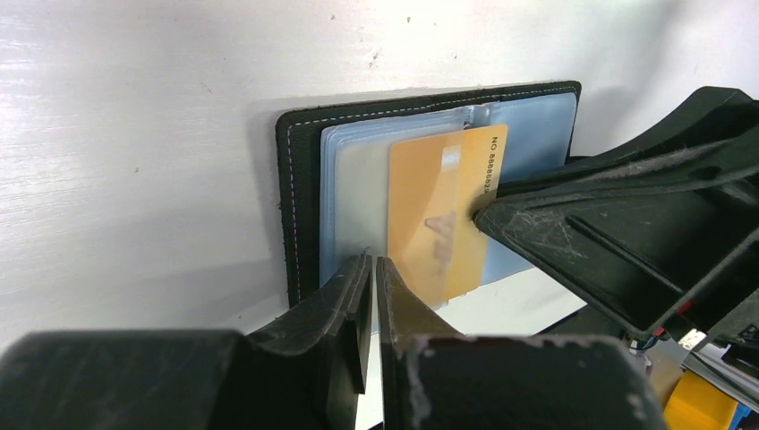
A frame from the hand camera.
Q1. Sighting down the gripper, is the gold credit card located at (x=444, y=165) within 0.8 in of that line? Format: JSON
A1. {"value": false}

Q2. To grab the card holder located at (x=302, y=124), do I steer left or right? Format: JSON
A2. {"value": "left"}

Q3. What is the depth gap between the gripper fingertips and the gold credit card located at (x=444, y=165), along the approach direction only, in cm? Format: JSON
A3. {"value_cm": 3.2}

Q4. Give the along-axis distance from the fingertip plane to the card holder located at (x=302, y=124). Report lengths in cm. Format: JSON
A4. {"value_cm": 1.5}

